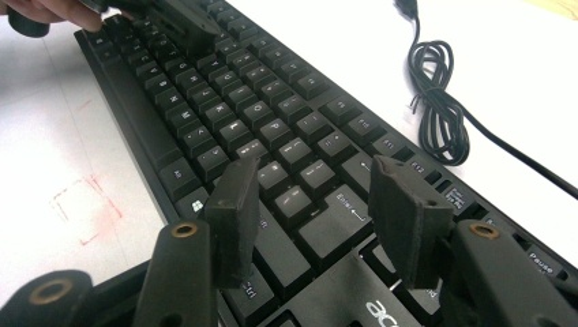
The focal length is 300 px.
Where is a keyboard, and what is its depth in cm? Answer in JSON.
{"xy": [232, 105], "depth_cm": 18.5}
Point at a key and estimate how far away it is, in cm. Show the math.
Pixel: (340, 228)
Edge pixels: (304, 250), (363, 203)
Size in pixels = √((363 − 304)² + (250 − 203)²) = 75 px
Physical size ≈ 3.5 cm
Depth = focal length × physical size ÷ size in pixels = 300 × 3.5 ÷ 75 = 14.0 cm
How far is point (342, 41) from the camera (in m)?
0.25
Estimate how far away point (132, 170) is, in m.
0.18
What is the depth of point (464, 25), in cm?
26.5
